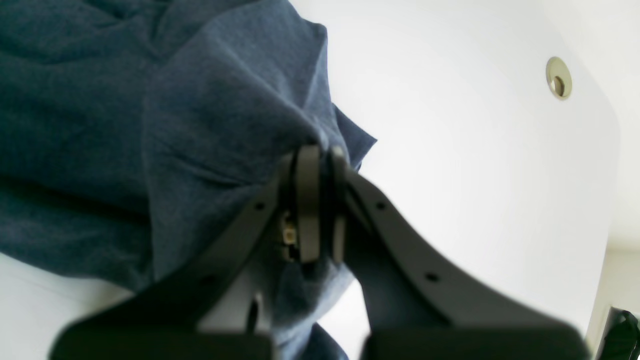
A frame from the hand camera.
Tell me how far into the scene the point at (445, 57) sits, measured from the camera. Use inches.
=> 13.1
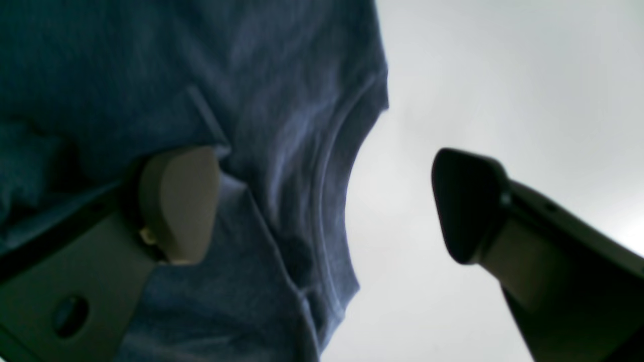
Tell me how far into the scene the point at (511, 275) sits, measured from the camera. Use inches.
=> 2.5
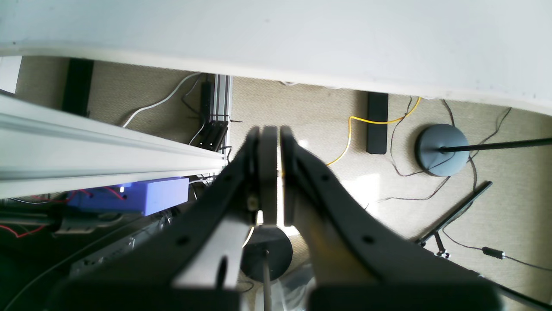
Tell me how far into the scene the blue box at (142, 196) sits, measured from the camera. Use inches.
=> 10.9
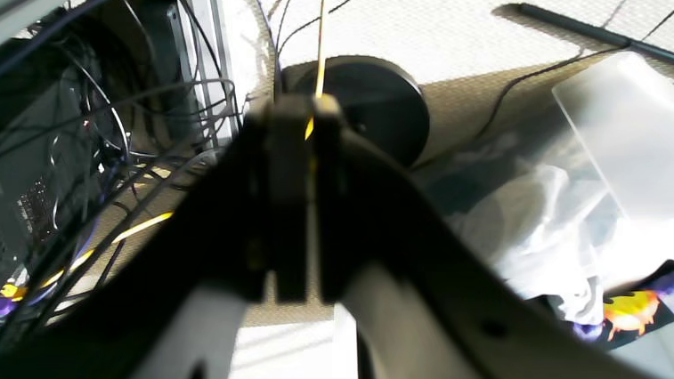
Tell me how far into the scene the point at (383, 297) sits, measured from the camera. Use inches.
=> 3.2
